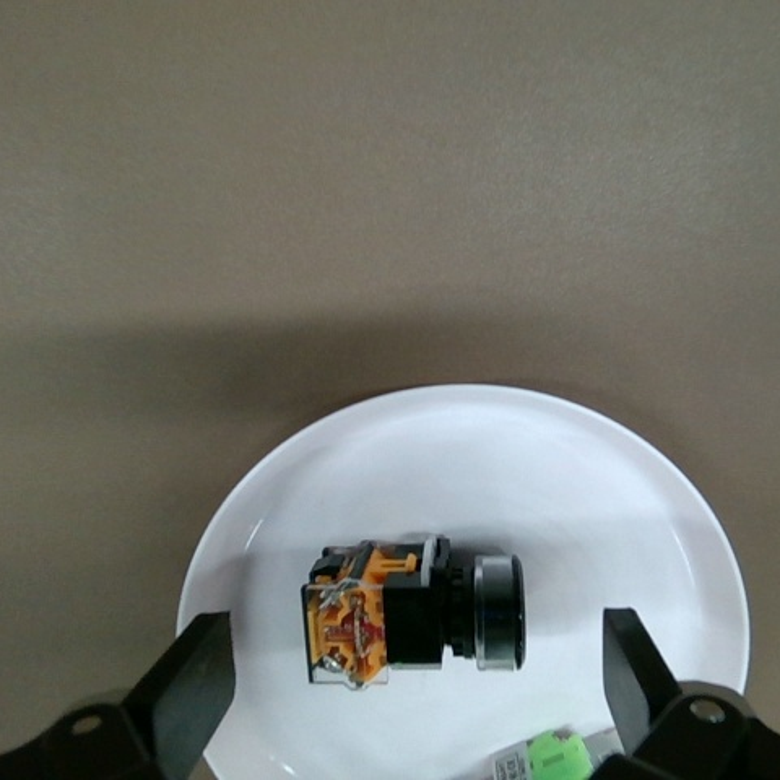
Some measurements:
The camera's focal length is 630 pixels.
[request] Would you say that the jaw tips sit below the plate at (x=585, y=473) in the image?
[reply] Yes.
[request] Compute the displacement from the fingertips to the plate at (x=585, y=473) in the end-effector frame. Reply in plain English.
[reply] Approximately 5.2 cm to the right, 2.8 cm up and 4.4 cm forward.
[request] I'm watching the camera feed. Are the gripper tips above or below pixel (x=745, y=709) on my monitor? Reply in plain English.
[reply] In the camera image, the gripper tips are above pixel (x=745, y=709).
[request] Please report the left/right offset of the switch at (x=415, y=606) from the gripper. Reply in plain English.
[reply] For the switch at (x=415, y=606): 0.2 cm to the left.
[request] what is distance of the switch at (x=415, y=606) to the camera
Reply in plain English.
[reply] I'd estimate 18.5 cm.
